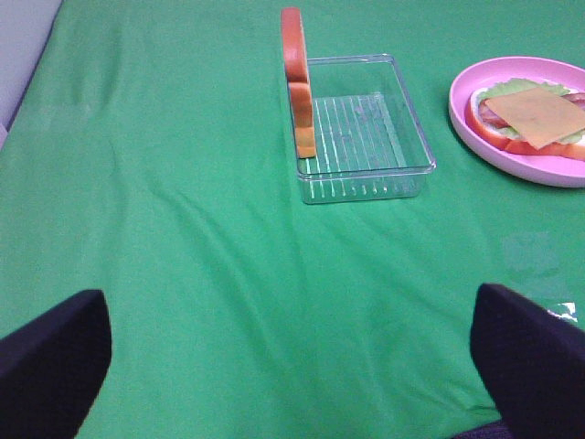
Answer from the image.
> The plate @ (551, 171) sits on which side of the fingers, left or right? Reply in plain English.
To bring the tool in line with the plate, nudge it right.
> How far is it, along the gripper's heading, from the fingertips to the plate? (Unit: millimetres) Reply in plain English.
Ignoring sideways offset, the plate is ahead of the fingertips along the gripper's pointing direction by 320 millimetres.
